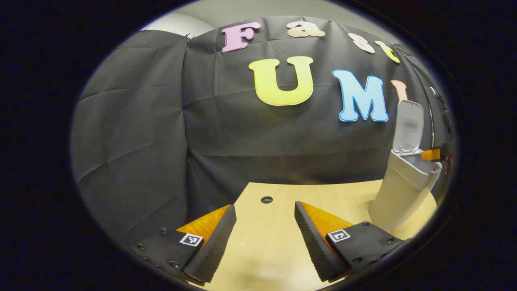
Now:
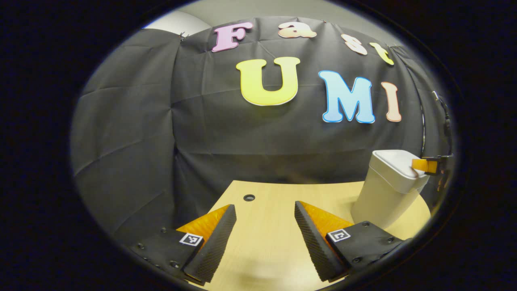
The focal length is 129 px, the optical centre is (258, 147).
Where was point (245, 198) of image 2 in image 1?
[263, 200]
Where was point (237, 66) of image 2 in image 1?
[250, 66]
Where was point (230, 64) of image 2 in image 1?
[241, 64]
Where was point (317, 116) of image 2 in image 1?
[333, 115]
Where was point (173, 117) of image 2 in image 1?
[185, 119]
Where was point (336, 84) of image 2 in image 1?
[350, 83]
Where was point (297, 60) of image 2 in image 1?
[310, 60]
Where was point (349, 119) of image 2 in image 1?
[365, 117]
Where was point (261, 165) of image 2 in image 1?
[278, 166]
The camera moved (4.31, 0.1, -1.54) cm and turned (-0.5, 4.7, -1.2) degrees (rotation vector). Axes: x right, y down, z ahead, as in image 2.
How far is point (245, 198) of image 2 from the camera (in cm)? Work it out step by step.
In image 1: (263, 200)
Lens distortion: too large to triangulate
Depth by eye ≈ 73.4 cm
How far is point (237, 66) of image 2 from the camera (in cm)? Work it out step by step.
In image 1: (250, 66)
Lens distortion: too large to triangulate
Depth by eye ≈ 75.1 cm
